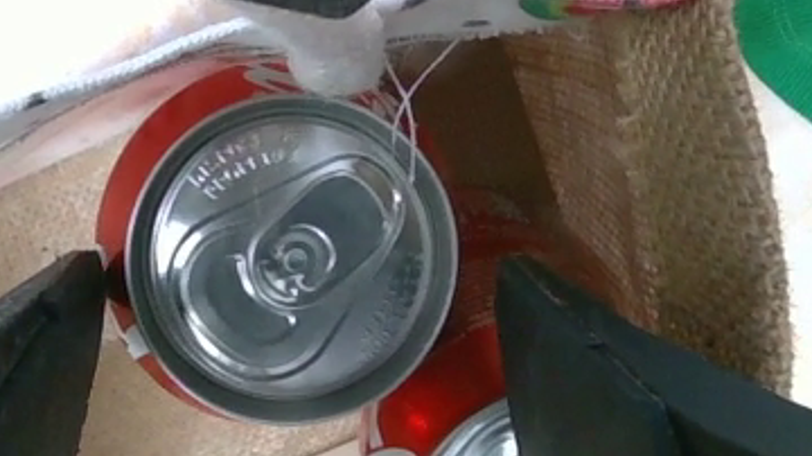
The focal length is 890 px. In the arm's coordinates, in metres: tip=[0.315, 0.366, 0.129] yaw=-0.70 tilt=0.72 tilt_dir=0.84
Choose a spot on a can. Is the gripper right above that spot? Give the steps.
Can: pixel (276, 235)
Where the gripper would land: (302, 263)
Error right in the picture: about -0.004 m
Error up in the picture: about 0.008 m
Picture right, in the arm's axes = (cos(yaw), sin(yaw)) = (cos(-0.70), sin(-0.70)) = (0.765, -0.644)
Picture up, in the arm's axes = (-sin(yaw), cos(yaw)) = (0.644, 0.765)
Move = error right * picture right + error up * picture up = -0.004 * (0.765, -0.644) + 0.008 * (0.644, 0.765) = (0.002, 0.009) m
New position = tip + move = (0.315, 0.366) + (0.002, 0.009) = (0.317, 0.375) m
Distance to move = sqrt(0.002^2 + 0.009^2) = 0.009 m
Lined up (within 0.02 m)? 0.009 < 0.02, so yes
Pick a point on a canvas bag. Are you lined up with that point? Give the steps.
Canvas bag: pixel (648, 147)
Where the gripper would land: (302, 263)
Error right in the picture: about 0.045 m
Error up in the picture: about 0.025 m
Picture right, in the arm's axes = (cos(yaw), sin(yaw)) = (cos(-0.70), sin(-0.70)) = (0.765, -0.644)
Picture up, in the arm's axes = (-sin(yaw), cos(yaw)) = (0.644, 0.765)
Move = error right * picture right + error up * picture up = 0.045 * (0.765, -0.644) + 0.025 * (0.644, 0.765) = (0.051, -0.010) m
New position = tip + move = (0.315, 0.366) + (0.051, -0.010) = (0.366, 0.356) m
Distance to move = sqrt(0.051^2 + (-0.010)^2) = 0.052 m
Lined up (within 0.02 m)? 0.052 >= 0.02, so no
